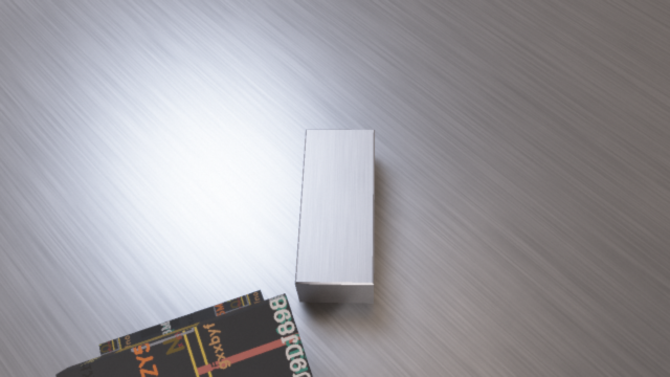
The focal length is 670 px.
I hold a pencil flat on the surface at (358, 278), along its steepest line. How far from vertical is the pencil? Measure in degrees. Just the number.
87
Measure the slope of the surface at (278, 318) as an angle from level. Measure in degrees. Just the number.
26
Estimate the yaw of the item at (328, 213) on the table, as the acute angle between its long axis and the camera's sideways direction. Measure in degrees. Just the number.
88
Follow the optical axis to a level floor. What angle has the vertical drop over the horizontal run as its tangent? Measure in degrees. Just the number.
60
